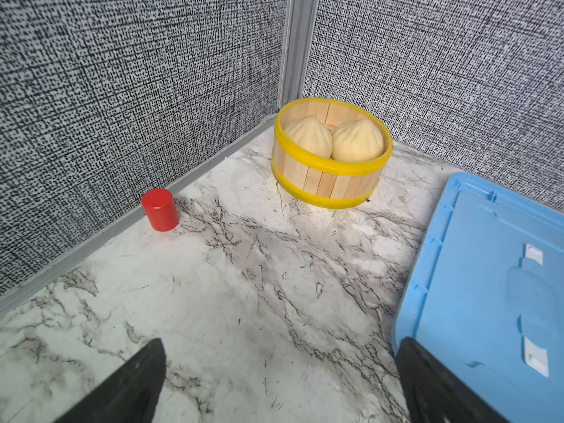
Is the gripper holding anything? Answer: No, the gripper's fingers are open and not touching anything.
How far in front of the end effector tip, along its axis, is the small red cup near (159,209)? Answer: 16.0 cm.
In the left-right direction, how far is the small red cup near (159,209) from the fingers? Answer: Left by 12.1 cm.
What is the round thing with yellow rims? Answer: A bamboo steamer basket with buns
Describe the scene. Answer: A marble-patterned surface sits in a corner between two speckled grey fabric panels. On it are a small red cup-like object, a yellow-rimmed steamer holding two pale buns, and a large light blue plastic tray or lid on the right. Two dark gripper fingers show at the bottom edge.
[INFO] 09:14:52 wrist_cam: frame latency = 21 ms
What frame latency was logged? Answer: The logged frame latency was 21 ms.
